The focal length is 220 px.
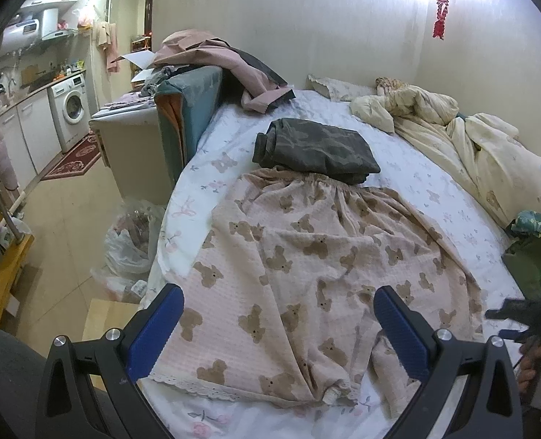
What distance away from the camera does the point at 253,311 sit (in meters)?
0.266

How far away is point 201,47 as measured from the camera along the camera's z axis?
0.803 m

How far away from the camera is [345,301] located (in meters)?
0.291

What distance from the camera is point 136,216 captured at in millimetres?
780

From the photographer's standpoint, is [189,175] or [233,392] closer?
[233,392]

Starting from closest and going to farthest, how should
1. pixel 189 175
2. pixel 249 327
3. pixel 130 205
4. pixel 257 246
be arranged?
pixel 249 327
pixel 257 246
pixel 189 175
pixel 130 205

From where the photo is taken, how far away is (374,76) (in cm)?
135.5

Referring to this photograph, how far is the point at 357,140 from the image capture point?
54.6 cm

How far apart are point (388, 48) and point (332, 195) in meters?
1.666

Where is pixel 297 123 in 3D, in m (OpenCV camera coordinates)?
(0.068, -0.255, 0.551)

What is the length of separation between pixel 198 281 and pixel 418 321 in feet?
0.877

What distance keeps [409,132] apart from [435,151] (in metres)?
0.195

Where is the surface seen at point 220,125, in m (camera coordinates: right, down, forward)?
(-0.162, -0.304, 0.667)

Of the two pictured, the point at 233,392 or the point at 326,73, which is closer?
the point at 233,392

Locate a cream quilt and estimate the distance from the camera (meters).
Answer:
(458, 142), 0.671 meters

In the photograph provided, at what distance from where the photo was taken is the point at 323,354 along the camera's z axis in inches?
9.09

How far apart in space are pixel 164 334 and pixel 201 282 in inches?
8.24

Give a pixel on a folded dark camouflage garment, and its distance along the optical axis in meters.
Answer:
(313, 149), 0.474 meters

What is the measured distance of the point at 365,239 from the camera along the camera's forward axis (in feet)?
1.143
